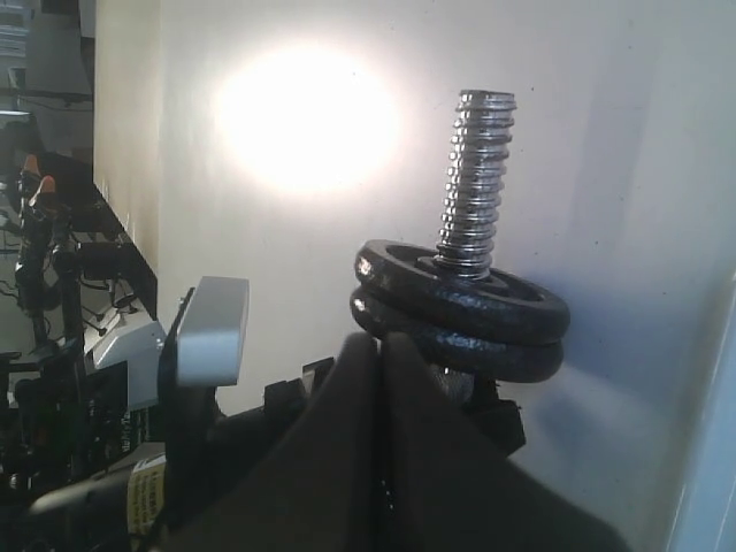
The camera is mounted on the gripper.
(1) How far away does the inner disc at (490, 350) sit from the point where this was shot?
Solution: About 199 mm.
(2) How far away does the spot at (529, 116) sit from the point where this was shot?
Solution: About 263 mm.
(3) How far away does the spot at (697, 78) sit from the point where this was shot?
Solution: About 196 mm.
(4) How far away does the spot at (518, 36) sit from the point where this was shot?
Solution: About 268 mm.
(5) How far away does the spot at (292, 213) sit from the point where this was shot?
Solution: About 512 mm.
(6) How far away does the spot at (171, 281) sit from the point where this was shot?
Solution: About 1007 mm.
